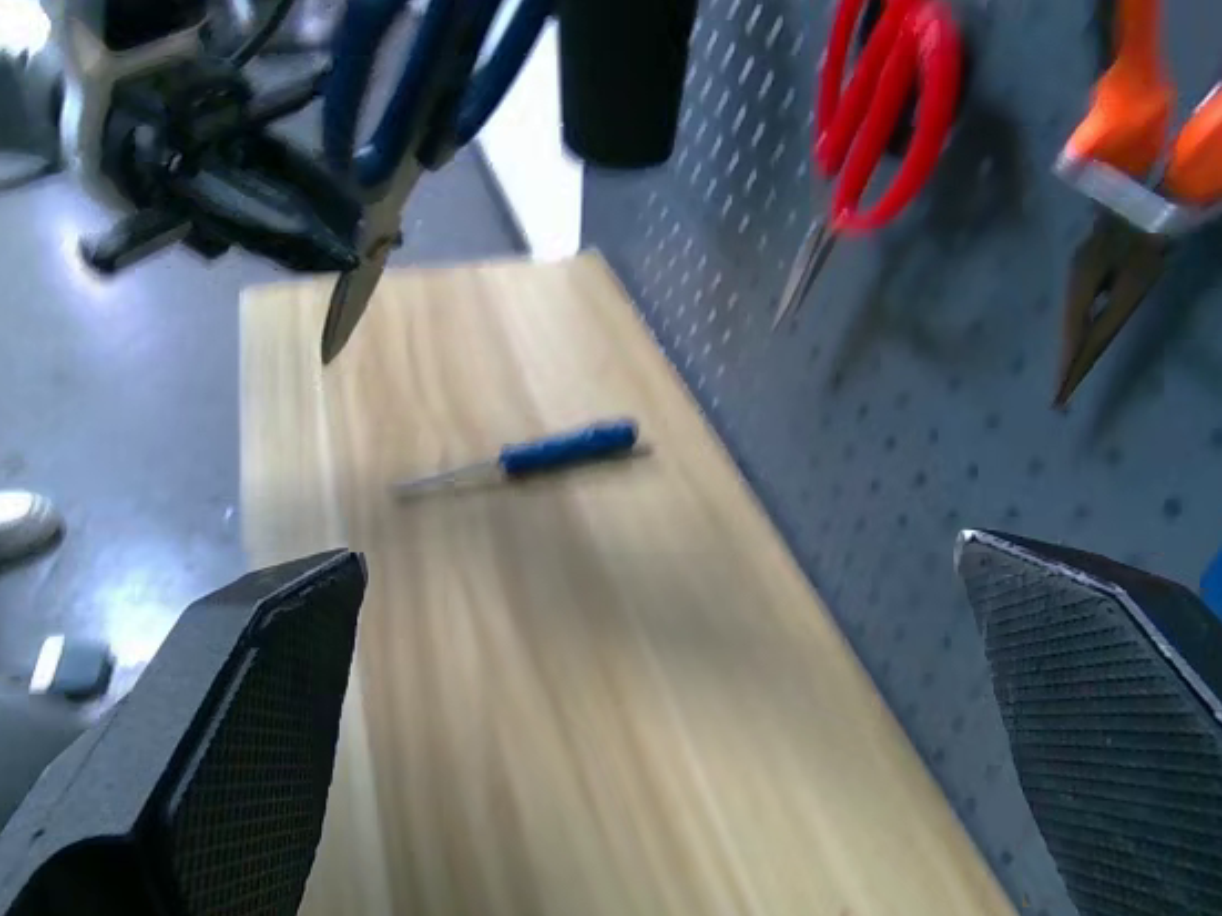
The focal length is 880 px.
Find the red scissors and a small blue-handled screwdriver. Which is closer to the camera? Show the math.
Red scissors: pixel (910, 56), depth ≈ 27.2 cm
Small blue-handled screwdriver: pixel (599, 440), depth ≈ 54.1 cm
Comparison: 27.2 < 54.1
Answer: red scissors
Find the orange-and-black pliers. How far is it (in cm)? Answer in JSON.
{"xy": [1156, 185], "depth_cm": 20.4}
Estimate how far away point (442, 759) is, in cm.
39.0
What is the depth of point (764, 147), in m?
0.427
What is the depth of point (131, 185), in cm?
30.7
